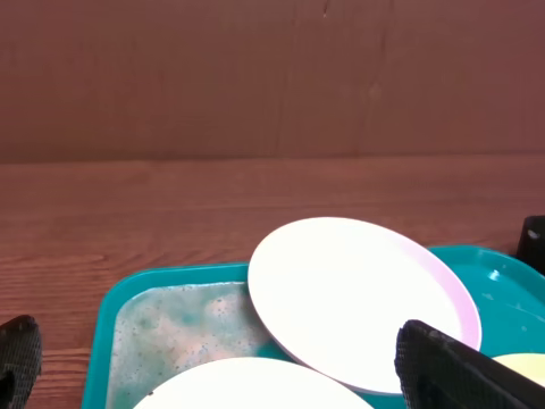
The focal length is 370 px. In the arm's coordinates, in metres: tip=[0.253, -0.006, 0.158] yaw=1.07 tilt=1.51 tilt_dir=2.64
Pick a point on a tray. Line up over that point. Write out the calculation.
Tray: pixel (529, 311)
Where the gripper would land: below the image
Error right in the image ≈ 0.284 m
Error up in the image ≈ 0.173 m
Image right, in the arm's axes = (cos(yaw), sin(yaw)) = (cos(1.07), sin(1.07)) = (0.480, 0.877)
Image up, in the arm's axes = (-sin(yaw), cos(yaw)) = (-0.877, 0.480)
Move = error right * image right + error up * image up = 0.284 * (0.480, 0.877) + 0.173 * (-0.877, 0.480) = (-0.015, 0.332) m
New position = tip + move = (0.253, -0.006) + (-0.015, 0.332) = (0.238, 0.326) m
Distance to move = sqrt((-0.015)^2 + 0.332^2) = 0.332 m
Already lined up (within 0.02 m)? 0.332 >= 0.02, so no
